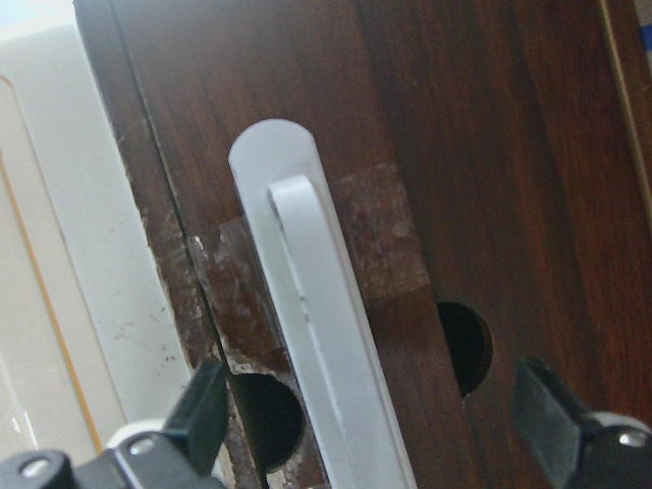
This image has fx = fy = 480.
Question: How far forward must the end effector still travel before its fingertips draw even with the drawer at (479, 153)? Reply in plain English.
Answer: I'd say 4.3 centimeters.

Question: How do I reposition the tool tip sideways and up or down so it's aimed at the drawer at (479, 153)? Reply in plain English.
Answer: Move the gripper 4.4 centimeters right and 6.7 centimeters up.

